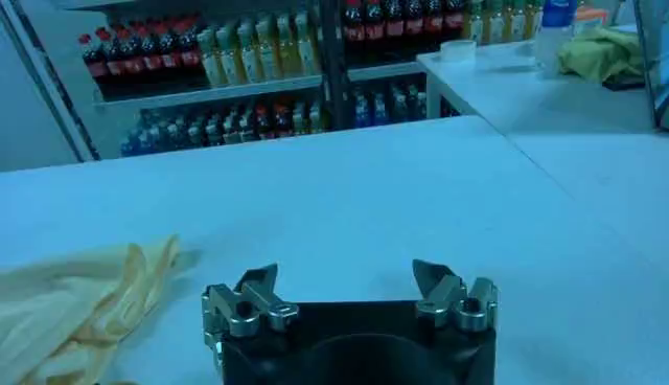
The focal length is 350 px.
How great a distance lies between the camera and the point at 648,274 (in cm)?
29.8

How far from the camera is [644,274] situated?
298mm
